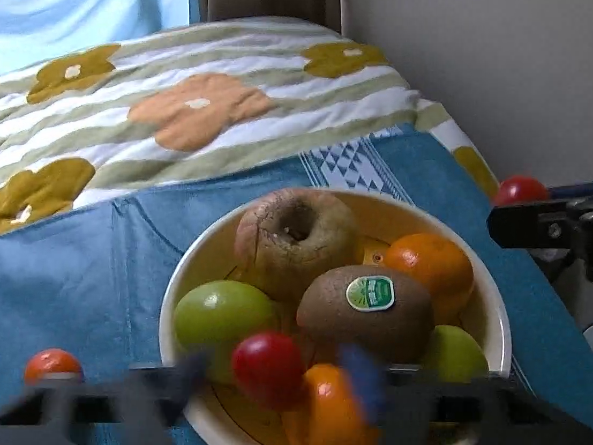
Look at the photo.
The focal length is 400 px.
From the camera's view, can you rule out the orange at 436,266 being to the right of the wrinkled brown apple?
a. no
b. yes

a

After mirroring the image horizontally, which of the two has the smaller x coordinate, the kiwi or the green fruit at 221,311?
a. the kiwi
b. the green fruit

a

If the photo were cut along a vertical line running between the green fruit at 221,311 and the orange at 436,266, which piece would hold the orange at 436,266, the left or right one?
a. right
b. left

a

